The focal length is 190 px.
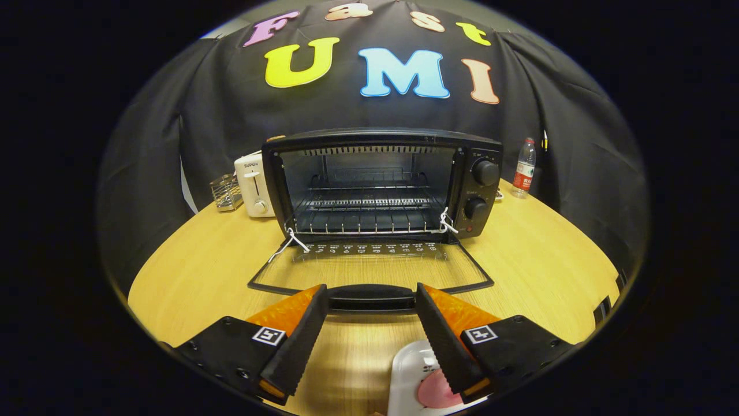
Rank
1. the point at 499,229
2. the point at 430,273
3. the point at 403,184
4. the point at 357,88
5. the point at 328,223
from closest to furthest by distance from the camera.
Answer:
the point at 430,273 < the point at 328,223 < the point at 499,229 < the point at 403,184 < the point at 357,88

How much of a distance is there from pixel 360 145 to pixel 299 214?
0.158 m

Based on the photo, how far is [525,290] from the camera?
0.180 m

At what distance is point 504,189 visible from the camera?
1.768 ft

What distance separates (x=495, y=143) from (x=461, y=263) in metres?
0.204

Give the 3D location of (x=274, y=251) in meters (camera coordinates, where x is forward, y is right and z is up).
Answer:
(0.283, -0.168, -0.070)

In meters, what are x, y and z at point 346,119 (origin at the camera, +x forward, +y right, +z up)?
(0.601, -0.103, 0.401)

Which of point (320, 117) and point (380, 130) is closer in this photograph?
point (380, 130)

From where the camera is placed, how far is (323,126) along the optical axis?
60.2 cm

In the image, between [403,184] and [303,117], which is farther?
[303,117]

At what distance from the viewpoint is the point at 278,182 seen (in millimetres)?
232

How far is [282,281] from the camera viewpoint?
0.222 m

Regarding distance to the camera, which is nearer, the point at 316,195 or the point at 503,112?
the point at 316,195

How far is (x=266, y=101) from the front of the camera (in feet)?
1.694

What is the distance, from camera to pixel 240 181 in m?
0.332

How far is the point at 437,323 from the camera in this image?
88 millimetres

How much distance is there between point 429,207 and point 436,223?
0.215 feet

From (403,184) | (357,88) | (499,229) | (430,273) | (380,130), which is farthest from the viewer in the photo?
(357,88)

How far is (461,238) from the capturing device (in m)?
0.289

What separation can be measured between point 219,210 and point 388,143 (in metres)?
0.536

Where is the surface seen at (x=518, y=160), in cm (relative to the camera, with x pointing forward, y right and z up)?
(44.5, 45.6, 20.0)

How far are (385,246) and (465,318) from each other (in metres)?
0.196

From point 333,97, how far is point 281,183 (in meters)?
0.550
